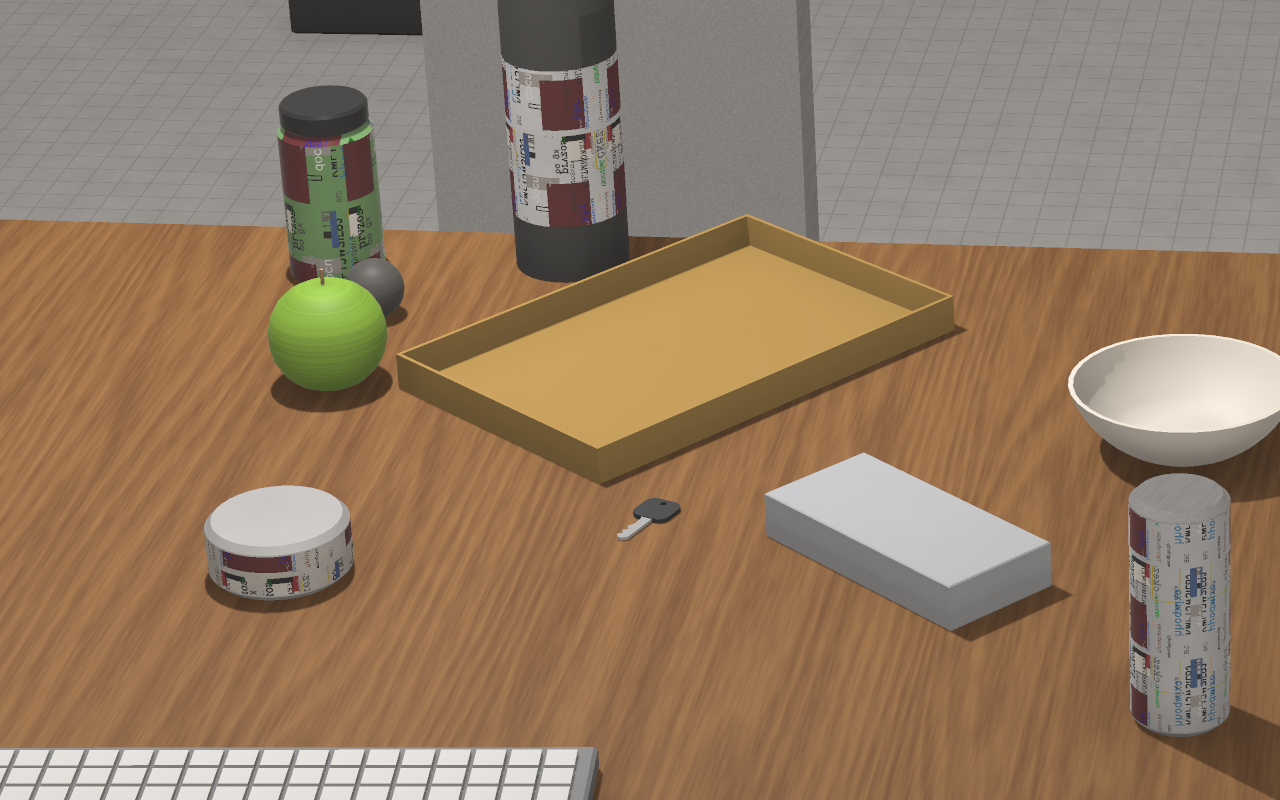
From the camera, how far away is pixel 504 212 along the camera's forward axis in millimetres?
3990

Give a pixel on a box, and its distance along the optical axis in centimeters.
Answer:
(908, 541), 248.0 centimeters

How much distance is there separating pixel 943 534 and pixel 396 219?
2518 mm

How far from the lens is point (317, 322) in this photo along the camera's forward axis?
107.41 inches

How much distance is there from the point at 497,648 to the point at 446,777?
0.170 m

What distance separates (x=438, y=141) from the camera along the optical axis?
3.971 meters

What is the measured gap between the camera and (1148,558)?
228.0 centimetres

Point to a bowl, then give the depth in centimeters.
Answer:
[1179, 397], 267.1 centimeters

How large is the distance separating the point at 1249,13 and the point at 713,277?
8.583 feet

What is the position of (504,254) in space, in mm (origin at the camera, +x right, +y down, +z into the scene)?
(-91, -98, 2948)

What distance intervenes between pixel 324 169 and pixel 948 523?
575 millimetres

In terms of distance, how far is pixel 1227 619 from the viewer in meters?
2.305

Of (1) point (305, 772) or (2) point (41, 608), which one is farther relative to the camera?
(2) point (41, 608)

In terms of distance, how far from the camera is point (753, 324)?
2.817m

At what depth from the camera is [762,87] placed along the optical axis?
153.01 inches

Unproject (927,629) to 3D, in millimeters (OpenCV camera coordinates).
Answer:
(161, 128, 2445)

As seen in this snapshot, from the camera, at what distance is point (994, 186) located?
16.192 ft

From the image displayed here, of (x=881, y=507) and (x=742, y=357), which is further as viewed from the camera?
(x=742, y=357)

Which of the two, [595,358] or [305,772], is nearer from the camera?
[305,772]
